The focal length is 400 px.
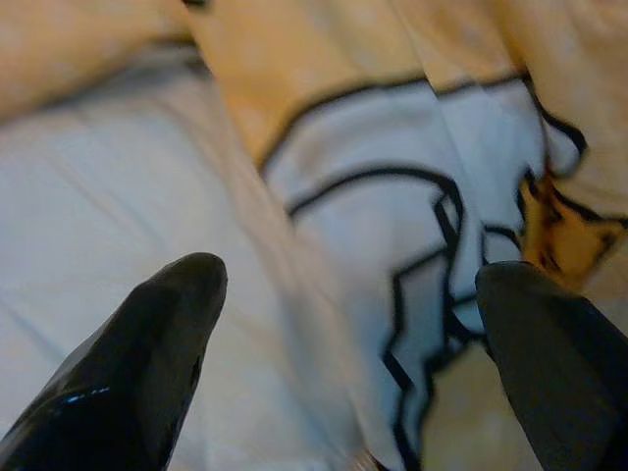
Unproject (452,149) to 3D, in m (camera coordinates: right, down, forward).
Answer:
(0.050, -0.032, 0.146)

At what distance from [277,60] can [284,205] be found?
0.05 m

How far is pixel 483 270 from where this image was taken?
0.337 feet

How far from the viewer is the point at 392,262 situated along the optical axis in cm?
14.0

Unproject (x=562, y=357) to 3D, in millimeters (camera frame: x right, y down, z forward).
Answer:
(42, 20, 67)

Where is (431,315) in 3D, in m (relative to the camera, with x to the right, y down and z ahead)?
(0.041, 0.028, 0.143)

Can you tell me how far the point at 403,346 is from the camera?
14.5cm

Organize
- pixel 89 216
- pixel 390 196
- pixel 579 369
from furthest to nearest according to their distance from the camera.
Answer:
pixel 89 216
pixel 390 196
pixel 579 369

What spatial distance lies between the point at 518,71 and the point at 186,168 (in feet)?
0.53

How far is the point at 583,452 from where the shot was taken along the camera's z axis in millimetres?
65

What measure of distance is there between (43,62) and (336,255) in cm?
16.2

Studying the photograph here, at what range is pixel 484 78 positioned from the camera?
0.17 m

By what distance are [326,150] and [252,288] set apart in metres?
0.06

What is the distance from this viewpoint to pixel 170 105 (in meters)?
0.19

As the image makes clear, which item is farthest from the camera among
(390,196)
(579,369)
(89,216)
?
(89,216)

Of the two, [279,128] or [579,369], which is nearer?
[579,369]

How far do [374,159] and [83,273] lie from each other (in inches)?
5.08

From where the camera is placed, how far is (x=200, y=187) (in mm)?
177

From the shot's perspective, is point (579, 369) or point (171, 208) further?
point (171, 208)

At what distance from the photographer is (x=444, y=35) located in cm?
17.2

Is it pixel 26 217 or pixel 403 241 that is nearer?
pixel 403 241

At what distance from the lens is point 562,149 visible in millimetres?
199

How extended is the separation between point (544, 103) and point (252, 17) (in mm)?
143
